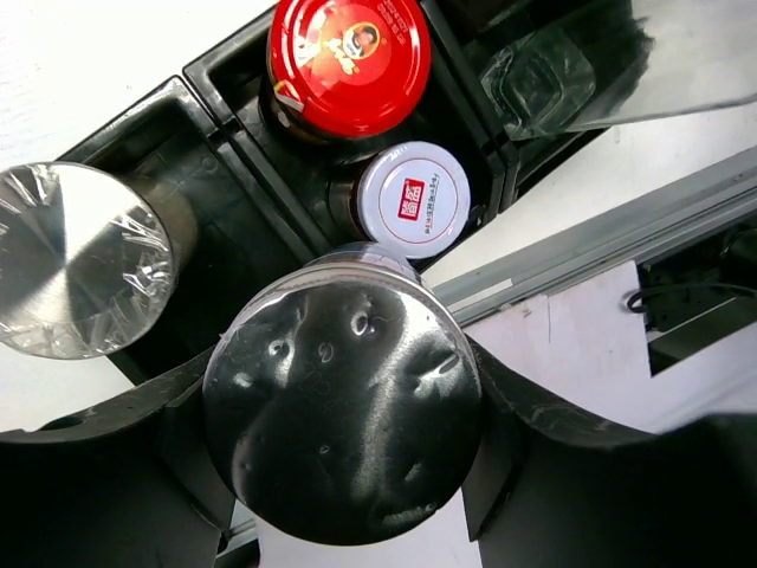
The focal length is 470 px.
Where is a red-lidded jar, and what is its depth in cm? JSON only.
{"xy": [348, 59], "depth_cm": 18.0}
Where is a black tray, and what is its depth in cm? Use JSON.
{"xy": [140, 144], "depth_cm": 25.1}
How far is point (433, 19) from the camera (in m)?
0.24
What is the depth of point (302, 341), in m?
0.10
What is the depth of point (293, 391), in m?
0.10
